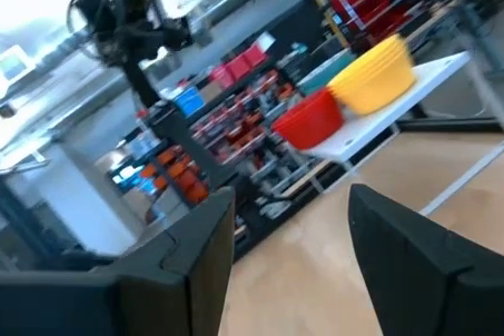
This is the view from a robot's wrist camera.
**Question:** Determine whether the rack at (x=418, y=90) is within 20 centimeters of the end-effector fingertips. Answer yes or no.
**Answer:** no

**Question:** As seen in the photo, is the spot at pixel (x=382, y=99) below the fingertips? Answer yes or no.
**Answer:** no

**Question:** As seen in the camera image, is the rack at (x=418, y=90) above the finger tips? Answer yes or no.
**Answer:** yes

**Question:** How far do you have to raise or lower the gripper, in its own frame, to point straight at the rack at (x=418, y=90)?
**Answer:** down by 4.8 centimeters

